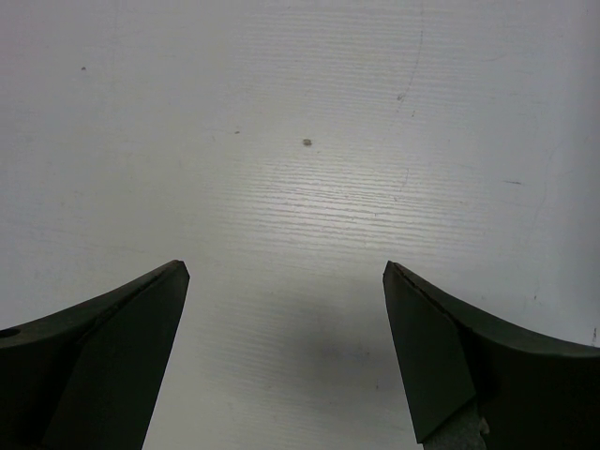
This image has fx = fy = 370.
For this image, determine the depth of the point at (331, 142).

0.269 metres

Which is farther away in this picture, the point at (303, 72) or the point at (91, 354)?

The point at (303, 72)

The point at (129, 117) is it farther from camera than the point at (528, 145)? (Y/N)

Y

